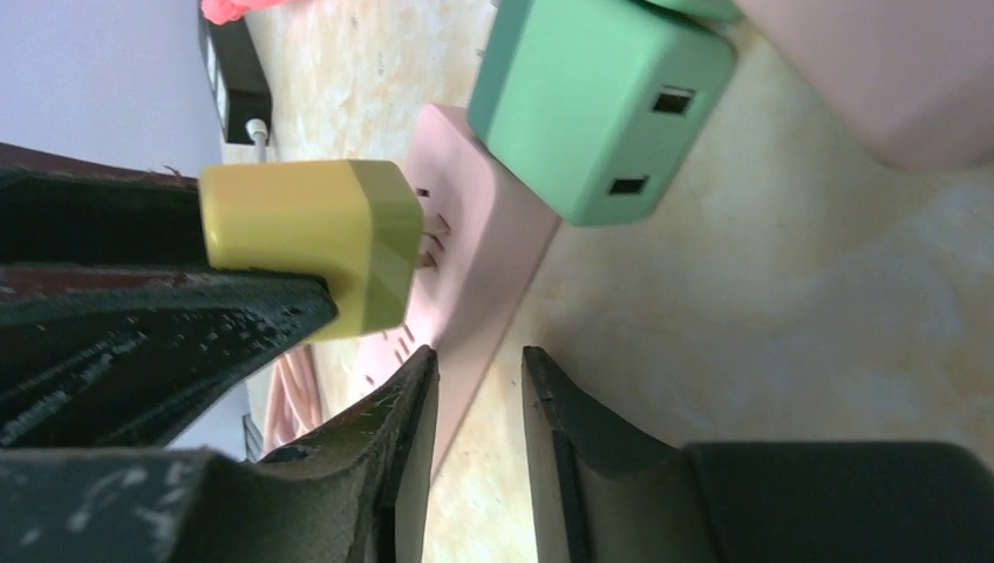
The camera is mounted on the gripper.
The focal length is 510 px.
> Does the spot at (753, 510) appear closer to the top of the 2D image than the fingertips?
No.
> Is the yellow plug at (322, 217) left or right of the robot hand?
Hmm, left.
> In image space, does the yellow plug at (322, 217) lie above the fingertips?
Yes.
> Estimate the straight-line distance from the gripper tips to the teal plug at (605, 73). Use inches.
Around 3.4 inches to the teal plug at (605, 73).
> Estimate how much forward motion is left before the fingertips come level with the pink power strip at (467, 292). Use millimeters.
Estimated 5 millimeters.
